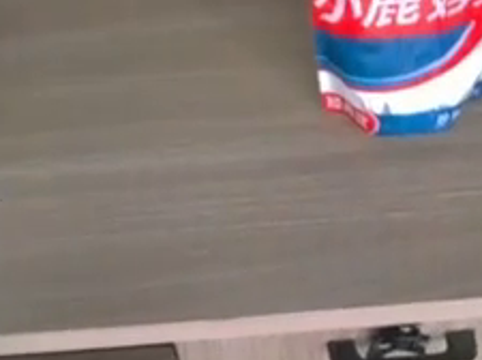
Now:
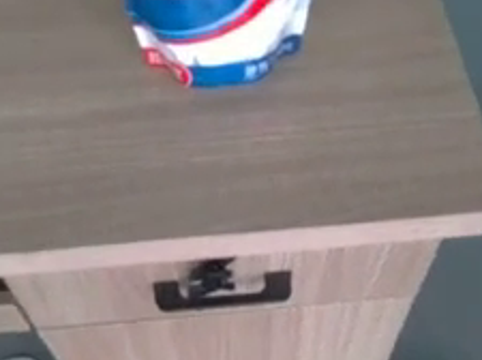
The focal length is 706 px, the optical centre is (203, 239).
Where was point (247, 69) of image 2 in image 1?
[439, 117]
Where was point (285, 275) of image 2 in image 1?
[468, 334]
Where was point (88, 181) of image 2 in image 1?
[276, 239]
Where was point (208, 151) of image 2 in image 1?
[402, 206]
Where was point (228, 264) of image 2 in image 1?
[420, 328]
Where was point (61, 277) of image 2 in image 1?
[234, 338]
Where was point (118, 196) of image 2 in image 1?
[312, 256]
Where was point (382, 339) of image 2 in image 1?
out of view
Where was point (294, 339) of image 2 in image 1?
out of view
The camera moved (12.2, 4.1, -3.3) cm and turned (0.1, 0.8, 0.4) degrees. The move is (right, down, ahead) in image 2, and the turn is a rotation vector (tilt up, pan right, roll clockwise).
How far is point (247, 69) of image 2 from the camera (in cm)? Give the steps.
Same point in image 1: (439, 117)
Lens distortion: small
Corrected for the turn = (439, 117) rotated by (-0.1, -0.8, -0.4) degrees = (427, 117)
Disparity in x = 427 - 247 = 180 px
Pixels from centre = 427 - 203 = 224 px
Depth = (focal length * move right - pixels from centre * move ahead) / disparity = (706 * 12.2 - 224 * (-3.3)) / 180 = (8613.2 - (-739.2)) / 180 = 9352.4 / 180 = 52.0 cm
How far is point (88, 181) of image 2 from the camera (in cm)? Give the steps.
Same point in image 1: (276, 239)
Lens distortion: small
Corrected for the turn = (276, 239) rotated by (-0.1, -0.8, -0.4) degrees = (266, 240)
Disparity in x = 266 - 88 = 178 px
Pixels from centre = 266 - 203 = 63 px
Depth = (focal length * move right - pixels from centre * move ahead) / disparity = (706 * 12.2 - 63 * (-3.3)) / 178 = (8613.2 - (-207.9)) / 178 = 8821.1 / 178 = 49.6 cm
